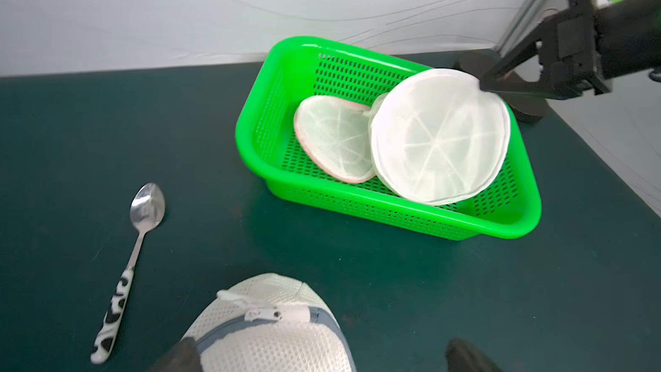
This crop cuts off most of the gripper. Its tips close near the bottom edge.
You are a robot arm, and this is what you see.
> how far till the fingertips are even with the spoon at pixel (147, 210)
22.5 cm.
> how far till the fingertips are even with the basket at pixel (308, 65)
40.7 cm.
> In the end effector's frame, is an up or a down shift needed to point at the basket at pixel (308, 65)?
Up.
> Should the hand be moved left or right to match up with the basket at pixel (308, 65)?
Left.
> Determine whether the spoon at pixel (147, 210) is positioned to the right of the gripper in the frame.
No.
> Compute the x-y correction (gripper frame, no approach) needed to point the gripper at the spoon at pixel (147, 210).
Left by 20.8 cm, down by 7.5 cm.
